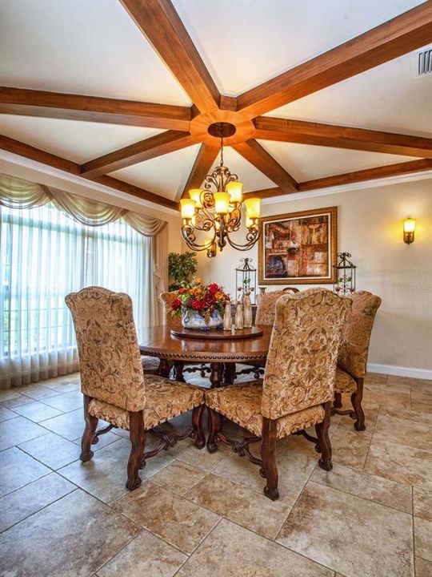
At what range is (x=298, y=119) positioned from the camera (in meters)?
2.69

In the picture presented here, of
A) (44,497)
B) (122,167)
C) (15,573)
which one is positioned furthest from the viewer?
(122,167)

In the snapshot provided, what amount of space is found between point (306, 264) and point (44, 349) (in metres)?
3.87

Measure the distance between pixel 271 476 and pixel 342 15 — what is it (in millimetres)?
2636

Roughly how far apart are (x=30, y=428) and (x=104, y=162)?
2945mm

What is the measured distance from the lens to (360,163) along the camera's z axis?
3811mm

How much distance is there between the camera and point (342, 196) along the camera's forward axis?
4340 mm

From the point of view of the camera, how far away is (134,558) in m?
1.22

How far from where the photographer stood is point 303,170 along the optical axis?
13.1ft

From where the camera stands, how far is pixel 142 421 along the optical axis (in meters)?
1.66

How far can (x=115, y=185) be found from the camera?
427 cm

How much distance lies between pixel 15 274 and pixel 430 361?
5.24 metres

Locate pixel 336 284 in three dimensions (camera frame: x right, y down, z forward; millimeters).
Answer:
(1818, -66, 4332)

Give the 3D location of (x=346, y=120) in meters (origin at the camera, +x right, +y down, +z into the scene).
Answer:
(1.22, -1.58, 2.70)

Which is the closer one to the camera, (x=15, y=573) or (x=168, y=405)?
(x=15, y=573)

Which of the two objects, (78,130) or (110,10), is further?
(78,130)

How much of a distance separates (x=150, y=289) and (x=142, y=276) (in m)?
0.26

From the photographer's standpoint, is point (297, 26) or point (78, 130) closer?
point (297, 26)

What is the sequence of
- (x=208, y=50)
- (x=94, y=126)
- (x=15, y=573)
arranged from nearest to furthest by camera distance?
(x=15, y=573) → (x=208, y=50) → (x=94, y=126)

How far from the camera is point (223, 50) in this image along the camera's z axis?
193 cm

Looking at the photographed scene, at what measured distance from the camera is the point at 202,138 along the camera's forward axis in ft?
9.46

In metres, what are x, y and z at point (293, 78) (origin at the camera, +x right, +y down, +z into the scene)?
(0.55, -1.49, 2.04)

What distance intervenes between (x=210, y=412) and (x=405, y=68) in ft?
9.12
